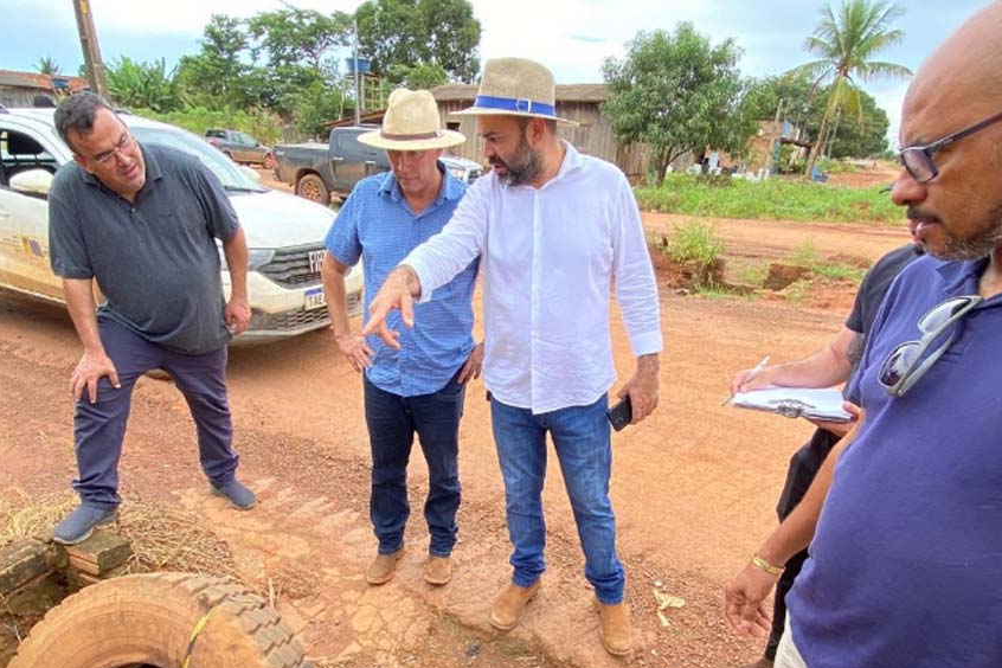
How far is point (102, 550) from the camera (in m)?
2.811
